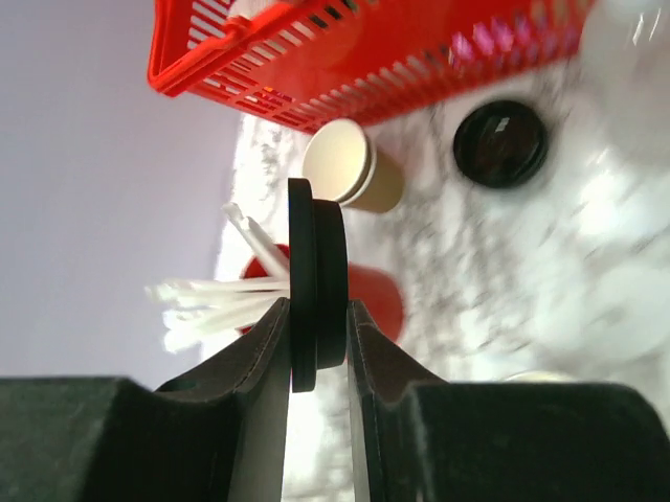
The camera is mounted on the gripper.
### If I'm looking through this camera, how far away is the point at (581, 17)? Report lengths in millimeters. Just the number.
324

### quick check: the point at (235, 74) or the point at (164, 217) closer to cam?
point at (235, 74)

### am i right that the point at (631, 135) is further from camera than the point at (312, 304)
Yes.

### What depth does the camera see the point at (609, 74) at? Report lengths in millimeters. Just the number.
374

